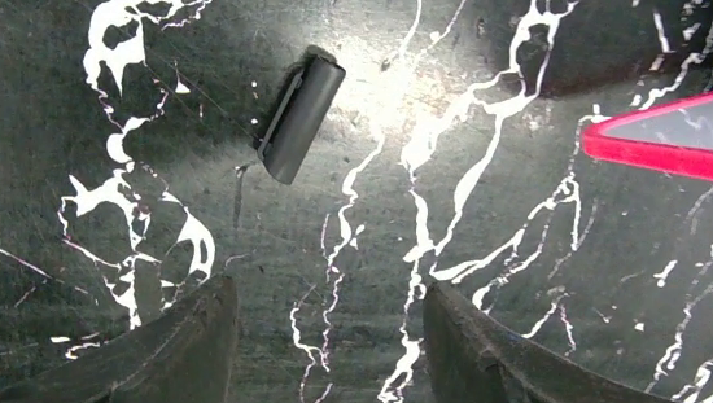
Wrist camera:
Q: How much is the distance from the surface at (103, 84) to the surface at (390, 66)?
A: 90 mm
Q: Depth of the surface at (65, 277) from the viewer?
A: 191 mm
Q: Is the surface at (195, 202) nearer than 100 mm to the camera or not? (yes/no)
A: No
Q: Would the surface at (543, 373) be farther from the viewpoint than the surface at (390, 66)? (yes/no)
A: No
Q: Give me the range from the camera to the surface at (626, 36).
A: 205 mm
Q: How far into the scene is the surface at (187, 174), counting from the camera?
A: 185 mm
